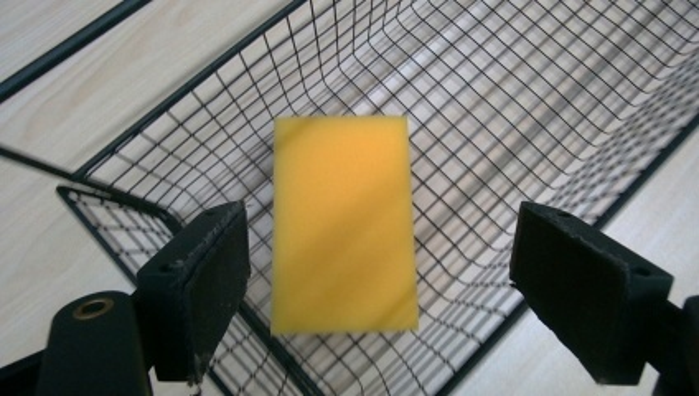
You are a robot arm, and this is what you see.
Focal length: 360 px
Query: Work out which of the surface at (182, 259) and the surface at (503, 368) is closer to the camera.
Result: the surface at (182, 259)
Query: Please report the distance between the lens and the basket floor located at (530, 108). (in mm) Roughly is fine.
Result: 222mm
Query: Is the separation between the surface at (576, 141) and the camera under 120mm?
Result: no
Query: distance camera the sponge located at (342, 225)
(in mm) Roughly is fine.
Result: 173mm
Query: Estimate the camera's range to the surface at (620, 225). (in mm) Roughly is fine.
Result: 208mm
